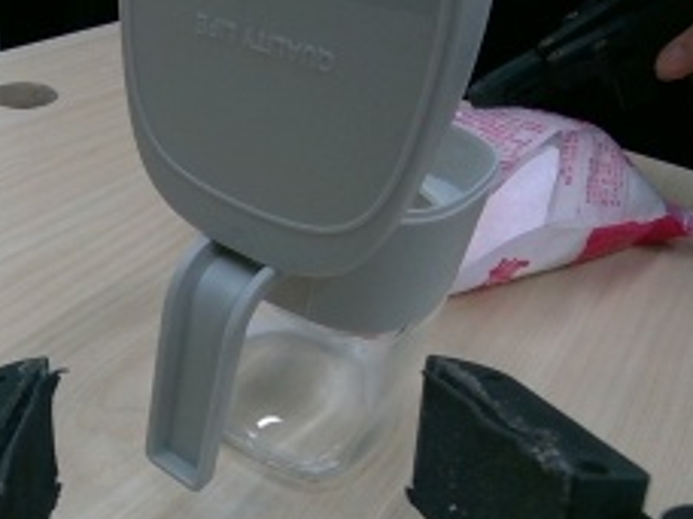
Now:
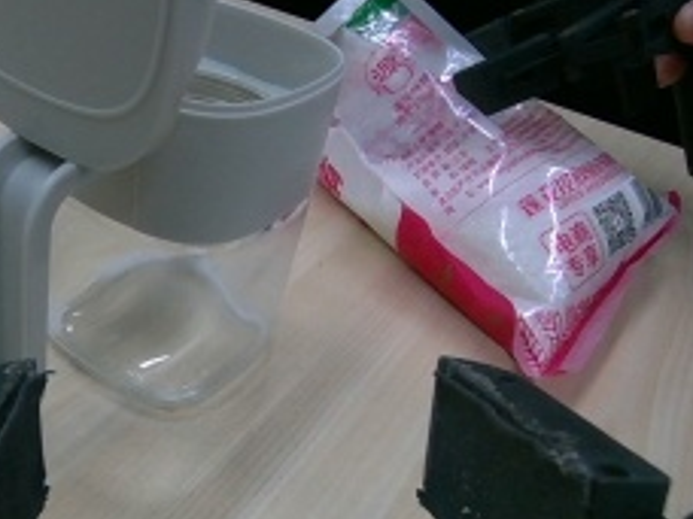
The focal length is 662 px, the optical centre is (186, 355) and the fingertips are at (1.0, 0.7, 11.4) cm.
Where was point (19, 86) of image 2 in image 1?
[224, 200]
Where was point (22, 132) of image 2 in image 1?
[216, 236]
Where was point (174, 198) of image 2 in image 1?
[355, 294]
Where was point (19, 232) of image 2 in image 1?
[218, 333]
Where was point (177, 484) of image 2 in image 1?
out of view
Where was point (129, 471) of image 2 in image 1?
out of view
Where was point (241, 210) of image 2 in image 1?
[412, 305]
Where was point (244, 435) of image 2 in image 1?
[388, 505]
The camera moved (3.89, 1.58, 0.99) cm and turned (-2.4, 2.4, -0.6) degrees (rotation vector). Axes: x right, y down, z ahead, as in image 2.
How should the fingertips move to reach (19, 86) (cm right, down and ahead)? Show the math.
Same point in image 1: (224, 200)
Lens distortion: small
Corrected for the turn = (224, 200) rotated by (2.4, -2.4, 0.6) degrees = (198, 171)
Parallax in x = 198 − 19 = 179 px
Pixels from centre = 198 − 186 = 12 px
Depth = (focal length × move right − pixels from centre × move ahead) ÷ parallax = (662 × 3.89 − 12 × 0.99) ÷ 179 = (2575.18 − 11.88) ÷ 179 = 2563.3 ÷ 179 = 14.3 cm
Right of the camera = (x − centre x) × depth ÷ focal length = (19 − 186) × 14.3 ÷ 662 = -3.6 cm
Down from the camera = (y − centre y) × depth ÷ focal length = (86 − 355) × 14.3 ÷ 662 = -5.8 cm
From the fingertips = (right, down, depth) − fingertips = (-3.6, -5.8, 14.3) − (1.0, 0.7, 11.4) = (-4.6, -6.5, 2.9) cm
Between the fingers? no
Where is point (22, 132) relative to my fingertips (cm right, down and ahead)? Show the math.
Same point in image 1: (216, 236)
Lens distortion: small
Corrected for the turn = (216, 236) rotated by (2.4, -2.4, 0.6) degrees = (190, 207)
Parallax in x = 190 − 22 = 168 px
Pixels from centre = 190 − 186 = 4 px
Depth = (focal length × move right − pixels from centre × move ahead) ÷ parallax = (662 × 3.89 − 4 × 0.99) ÷ 168 = (2575.18 − 3.96) ÷ 168 = 2571.22 ÷ 168 = 15.3 cm
Right of the camera = (x − centre x) × depth ÷ focal length = (22 − 186) × 15.3 ÷ 662 = -3.8 cm
Down from the camera = (y − centre y) × depth ÷ focal length = (132 − 355) × 15.3 ÷ 662 = -5.2 cm
From the fingertips = (right, down, depth) − fingertips = (-3.8, -5.2, 15.3) − (1.0, 0.7, 11.4) = (-4.8, -5.9, 3.9) cm
Between the fingers? no
